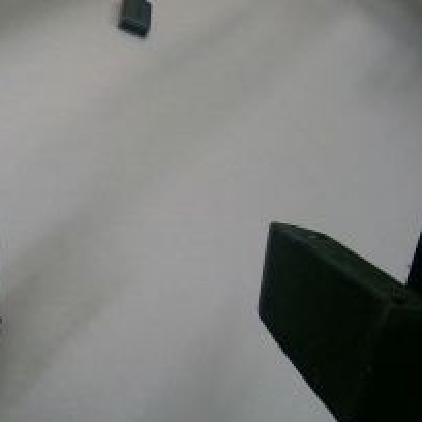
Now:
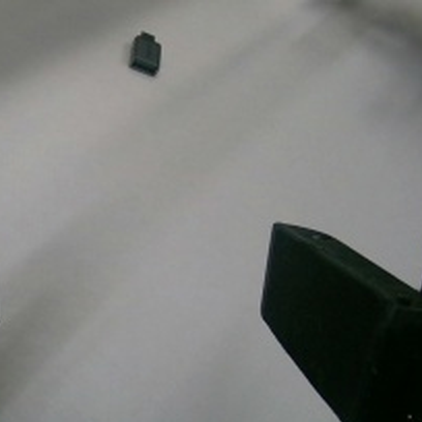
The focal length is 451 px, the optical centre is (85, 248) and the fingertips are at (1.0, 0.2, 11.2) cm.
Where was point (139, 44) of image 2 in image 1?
[129, 3]
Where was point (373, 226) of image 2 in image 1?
[366, 202]
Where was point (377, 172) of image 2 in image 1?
[372, 146]
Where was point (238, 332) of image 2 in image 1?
[231, 326]
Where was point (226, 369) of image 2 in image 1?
[217, 363]
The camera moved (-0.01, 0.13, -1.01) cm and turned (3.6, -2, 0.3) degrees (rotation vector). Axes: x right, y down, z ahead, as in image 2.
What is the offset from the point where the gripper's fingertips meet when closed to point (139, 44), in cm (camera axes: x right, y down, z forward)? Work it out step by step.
Same point in image 1: (129, 3)
Lens distortion: small
With the camera's turn undone = (129, 3) rotated by (-3.6, 2, -0.3) degrees = (142, 37)
Disparity in y = 37 - 44 = -7 px, too small to triangulate
Depth by eye ≈ 22.4 cm
Right of the camera = (x - centre x) * depth / focal length = (139 - 85) * 22.4 / 451 = 2.7 cm
Down from the camera = (y - centre y) * depth / focal length = (44 - 248) * 22.4 / 451 = -10.1 cm
From the fingertips = (right, down, depth) - fingertips = (2.7, -10.1, 22.4) - (1.0, 0.2, 11.2) = (1.7, -10.3, 11.2) cm
Is that point where the fingertips would close? no
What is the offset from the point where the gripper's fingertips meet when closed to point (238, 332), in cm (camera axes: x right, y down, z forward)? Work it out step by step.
Same point in image 1: (231, 326)
Lens distortion: too large to triangulate
Depth by eye ≈ 17.0 cm
Right of the camera = (x - centre x) * depth / focal length = (238 - 85) * 17.0 / 451 = 5.8 cm
Down from the camera = (y - centre y) * depth / focal length = (332 - 248) * 17.0 / 451 = 3.2 cm
From the fingertips = (right, down, depth) - fingertips = (5.8, 3.2, 17.0) - (1.0, 0.2, 11.2) = (4.8, 3.0, 5.8) cm
Is that point where the fingertips would close? no
